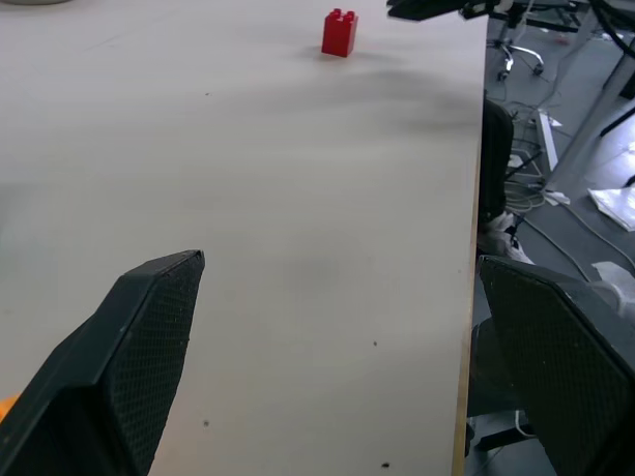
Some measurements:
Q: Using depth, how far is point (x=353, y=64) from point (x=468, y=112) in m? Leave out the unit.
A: 0.138
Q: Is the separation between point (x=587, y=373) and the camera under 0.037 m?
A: nope
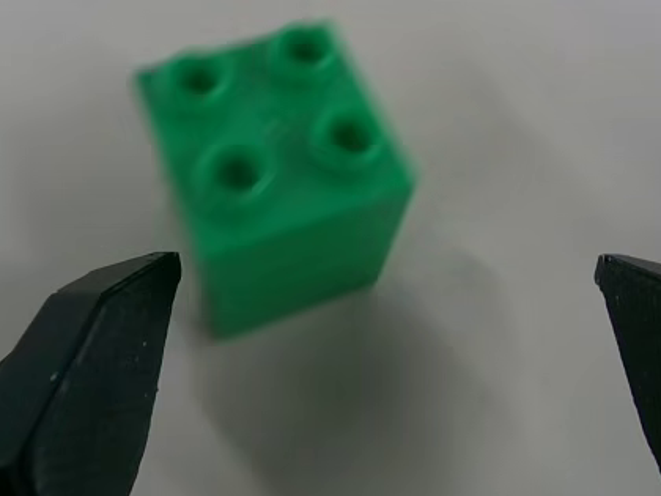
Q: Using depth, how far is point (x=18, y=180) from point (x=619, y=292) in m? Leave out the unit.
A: 0.114
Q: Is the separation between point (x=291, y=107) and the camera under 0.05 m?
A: nope
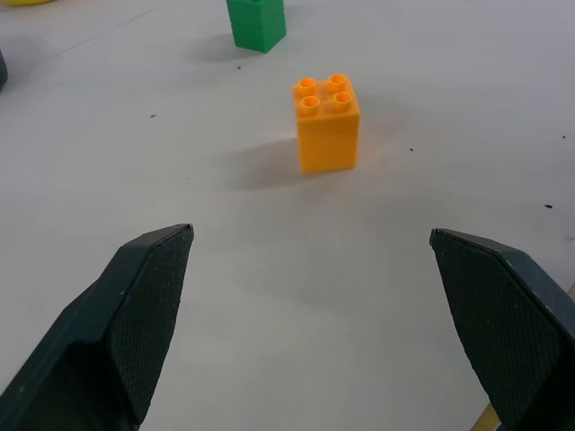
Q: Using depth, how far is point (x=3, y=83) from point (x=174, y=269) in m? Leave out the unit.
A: 0.358
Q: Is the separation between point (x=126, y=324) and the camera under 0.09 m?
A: yep
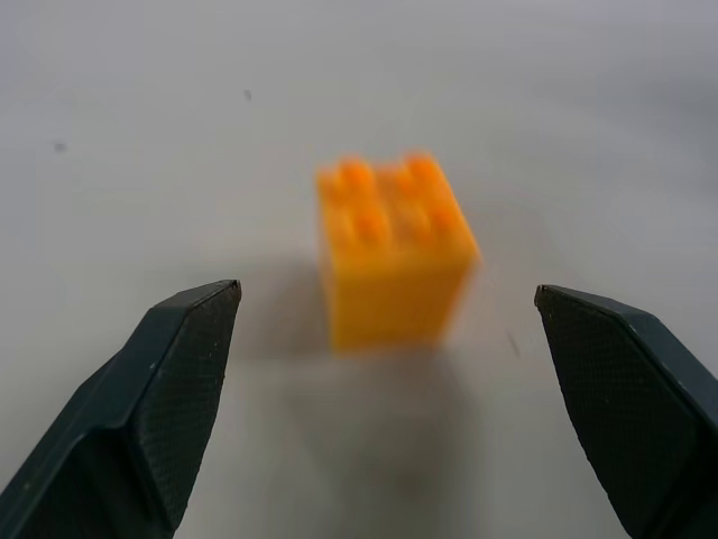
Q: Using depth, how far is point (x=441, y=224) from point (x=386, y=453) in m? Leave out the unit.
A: 0.055
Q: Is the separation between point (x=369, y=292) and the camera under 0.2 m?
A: yep
